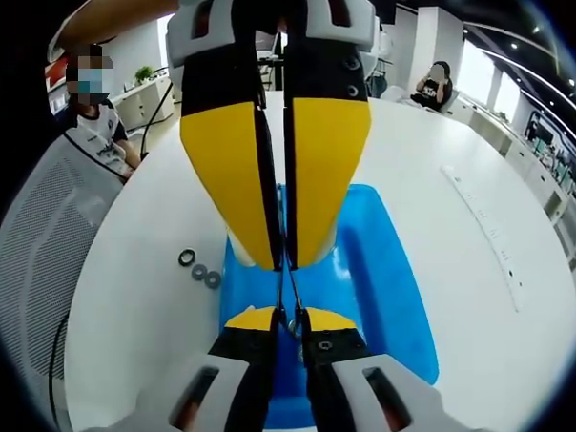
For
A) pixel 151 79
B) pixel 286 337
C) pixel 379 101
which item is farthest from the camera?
pixel 151 79

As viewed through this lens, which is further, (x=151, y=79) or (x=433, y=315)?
(x=151, y=79)

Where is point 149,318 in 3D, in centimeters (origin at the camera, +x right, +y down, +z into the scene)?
(-12.5, 9.2, 13.1)

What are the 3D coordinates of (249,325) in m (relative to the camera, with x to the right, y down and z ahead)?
(-0.018, 0.050, 0.082)

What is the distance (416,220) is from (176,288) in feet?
0.885

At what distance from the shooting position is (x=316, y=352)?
0.213ft

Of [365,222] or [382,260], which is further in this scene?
[365,222]

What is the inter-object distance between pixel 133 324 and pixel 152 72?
13.245 feet

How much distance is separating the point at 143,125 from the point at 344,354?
382.8 cm

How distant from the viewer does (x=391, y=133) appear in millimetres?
378

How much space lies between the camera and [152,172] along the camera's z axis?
0.279 meters

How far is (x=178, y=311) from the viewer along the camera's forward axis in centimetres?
14.1

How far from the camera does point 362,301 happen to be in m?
0.148

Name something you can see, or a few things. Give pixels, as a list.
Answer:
- tweezers (280, 292)

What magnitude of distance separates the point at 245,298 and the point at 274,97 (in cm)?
56.2

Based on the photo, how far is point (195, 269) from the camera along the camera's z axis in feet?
0.553

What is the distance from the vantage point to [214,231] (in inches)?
7.88

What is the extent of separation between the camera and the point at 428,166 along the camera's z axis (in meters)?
0.296
